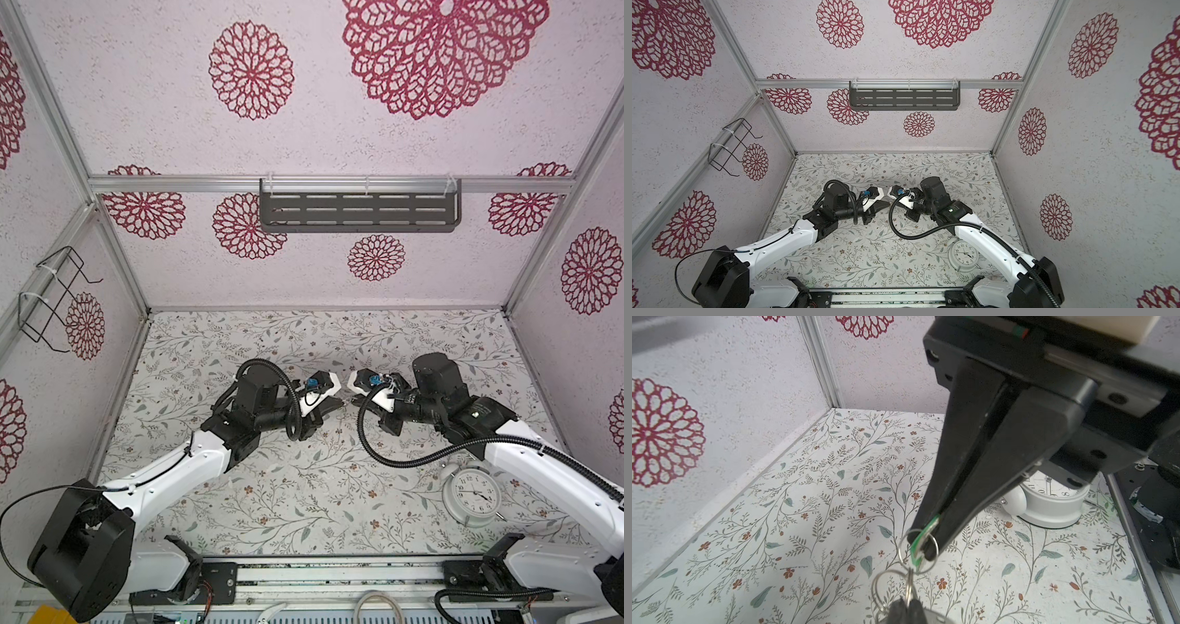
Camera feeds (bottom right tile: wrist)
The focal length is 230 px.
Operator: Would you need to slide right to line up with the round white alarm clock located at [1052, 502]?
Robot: yes
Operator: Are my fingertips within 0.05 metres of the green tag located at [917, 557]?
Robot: yes
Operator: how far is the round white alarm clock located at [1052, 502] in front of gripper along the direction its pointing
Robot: 21.7 centimetres
